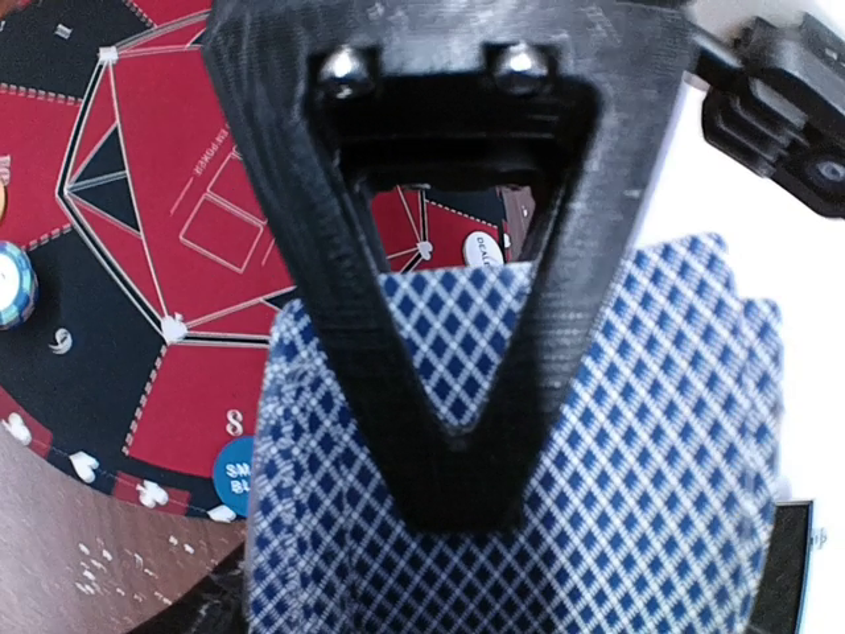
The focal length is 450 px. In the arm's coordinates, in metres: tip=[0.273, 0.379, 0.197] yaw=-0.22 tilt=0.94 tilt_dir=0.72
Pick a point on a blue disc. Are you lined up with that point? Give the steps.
Blue disc: at (233, 465)
Spot straight below the gripper: (237, 486)
Error right in the image ≈ -0.004 m
Error up in the image ≈ 0.012 m
Image right, in the arm's axes = (cos(yaw), sin(yaw)) = (cos(-0.22), sin(-0.22)) = (0.976, -0.218)
Image up, in the arm's axes = (-sin(yaw), cos(yaw)) = (0.218, 0.976)
Move = error right × image right + error up × image up = -0.004 × (0.976, -0.218) + 0.012 × (0.218, 0.976) = (-0.001, 0.013) m
New position = tip + move = (0.273, 0.379) + (-0.001, 0.013) = (0.272, 0.392) m
Length of the move = √((-0.001)² + 0.013²) = 0.013 m
Lined up (within 0.02 m)? 0.013 < 0.02, so yes
